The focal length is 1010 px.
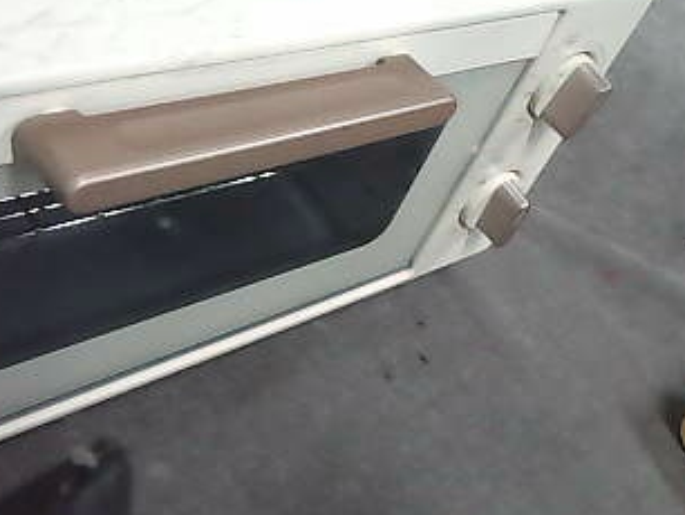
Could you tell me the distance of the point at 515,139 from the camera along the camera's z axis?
45.1 centimetres

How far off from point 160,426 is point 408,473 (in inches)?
4.34

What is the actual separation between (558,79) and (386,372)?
0.550ft

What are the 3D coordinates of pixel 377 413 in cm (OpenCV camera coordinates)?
(1.6, 7.3, 48.0)

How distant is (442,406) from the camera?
0.496m

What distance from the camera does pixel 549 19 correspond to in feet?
1.250

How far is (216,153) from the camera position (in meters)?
0.276

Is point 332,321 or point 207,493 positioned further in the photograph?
point 332,321

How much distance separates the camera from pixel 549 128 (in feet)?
1.517

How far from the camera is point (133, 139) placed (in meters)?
0.269

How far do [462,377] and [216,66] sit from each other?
0.269 metres

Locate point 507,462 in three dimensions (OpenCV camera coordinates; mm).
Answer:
(79, 99, 486)

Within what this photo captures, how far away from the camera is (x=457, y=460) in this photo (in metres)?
0.477

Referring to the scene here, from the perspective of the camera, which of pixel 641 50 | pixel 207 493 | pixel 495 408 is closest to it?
pixel 207 493

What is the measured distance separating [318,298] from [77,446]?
0.118 meters

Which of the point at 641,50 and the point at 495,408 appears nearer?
the point at 495,408

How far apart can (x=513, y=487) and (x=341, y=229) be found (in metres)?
0.150

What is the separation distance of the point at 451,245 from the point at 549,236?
12.7 centimetres

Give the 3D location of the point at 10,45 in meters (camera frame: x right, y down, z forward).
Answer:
(-0.079, -0.052, 0.259)

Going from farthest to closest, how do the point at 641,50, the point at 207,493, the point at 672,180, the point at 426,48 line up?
the point at 641,50, the point at 672,180, the point at 207,493, the point at 426,48

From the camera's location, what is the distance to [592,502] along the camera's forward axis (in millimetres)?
487

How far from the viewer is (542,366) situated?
536 mm
